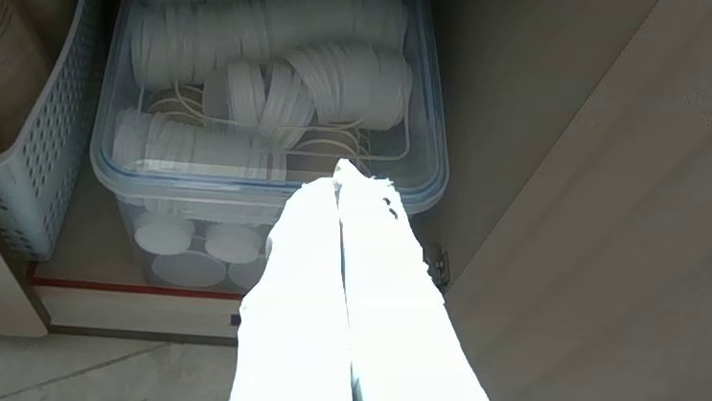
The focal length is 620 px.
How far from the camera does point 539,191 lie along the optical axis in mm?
416

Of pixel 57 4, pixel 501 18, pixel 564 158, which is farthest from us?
pixel 57 4

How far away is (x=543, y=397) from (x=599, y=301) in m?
0.092

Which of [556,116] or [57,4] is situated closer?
[556,116]

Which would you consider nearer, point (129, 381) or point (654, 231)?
point (654, 231)

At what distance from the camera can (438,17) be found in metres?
0.653

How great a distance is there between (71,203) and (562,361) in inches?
21.32

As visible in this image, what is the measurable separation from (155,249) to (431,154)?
10.85 inches

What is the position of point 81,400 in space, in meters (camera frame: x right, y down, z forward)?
(-0.302, 0.221, 0.643)

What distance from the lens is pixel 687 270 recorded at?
11.24 inches

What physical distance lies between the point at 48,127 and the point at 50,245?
14.2 cm

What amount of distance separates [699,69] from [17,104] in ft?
1.685

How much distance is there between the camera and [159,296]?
61.2 cm

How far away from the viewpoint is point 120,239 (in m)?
0.658

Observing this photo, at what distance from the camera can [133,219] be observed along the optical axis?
55.3 cm

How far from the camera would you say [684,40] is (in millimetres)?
289

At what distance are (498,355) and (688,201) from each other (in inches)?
8.82

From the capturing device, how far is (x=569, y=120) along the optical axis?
1.271 ft

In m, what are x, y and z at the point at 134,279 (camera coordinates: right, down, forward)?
(-0.238, 0.085, 0.640)

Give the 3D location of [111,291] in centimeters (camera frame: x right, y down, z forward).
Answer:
(-24.7, 9.2, 60.0)

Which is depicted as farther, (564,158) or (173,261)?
(173,261)

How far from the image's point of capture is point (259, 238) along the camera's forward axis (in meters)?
0.581

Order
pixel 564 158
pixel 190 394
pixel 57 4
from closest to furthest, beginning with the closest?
pixel 564 158 < pixel 57 4 < pixel 190 394
